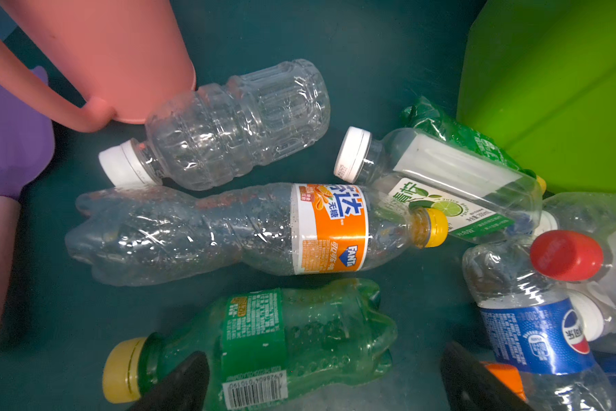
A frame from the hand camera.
**With the yellow cap located at column 123, row 371 as the goal, is the required motion of the orange-label Fanta bottle located at column 246, row 231 to the left or to the right in the image?**
Left

**With a forward move of 0.08 m, do the fingertips end up short of where they'd be level with the orange-label Fanta bottle located at column 246, row 231?**
No

**Compared to the orange-label Fanta bottle located at column 246, row 231, which way vertically is the yellow cap located at column 123, row 371 in the image, down or up?**
Down

